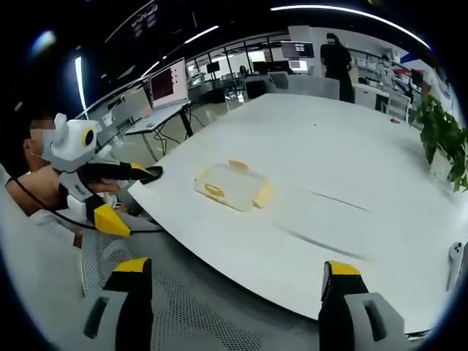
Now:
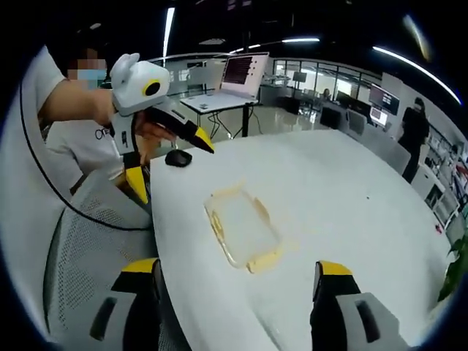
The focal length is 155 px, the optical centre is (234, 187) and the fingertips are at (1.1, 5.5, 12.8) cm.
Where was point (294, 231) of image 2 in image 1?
[272, 167]
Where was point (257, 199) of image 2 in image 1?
[231, 161]
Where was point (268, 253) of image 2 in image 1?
[262, 187]
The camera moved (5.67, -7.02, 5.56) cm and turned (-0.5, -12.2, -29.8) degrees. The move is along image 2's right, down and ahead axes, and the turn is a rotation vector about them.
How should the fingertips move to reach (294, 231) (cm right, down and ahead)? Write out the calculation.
In image 1: (272, 167)
Lens distortion: too large to triangulate
Estimated depth ≈ 29.3 cm
Right of the camera ≈ 12.3 cm
Down from the camera ≈ 9.1 cm
From the fingertips = (right, down, depth) - fingertips = (12.3, 9.1, 29.3) - (1.1, 5.5, 12.8) = (11.2, 3.6, 16.5) cm
Is that point where the fingertips would close? no
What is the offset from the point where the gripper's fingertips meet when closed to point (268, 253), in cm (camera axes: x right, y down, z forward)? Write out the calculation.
In image 1: (262, 187)
Lens distortion: too large to triangulate
Estimated depth ≈ 25.7 cm
Right of the camera ≈ 6.1 cm
Down from the camera ≈ 12.0 cm
From the fingertips = (right, down, depth) - fingertips = (6.1, 12.0, 25.7) - (1.1, 5.5, 12.8) = (5.0, 6.5, 12.9) cm
Is that point where the fingertips would close? no
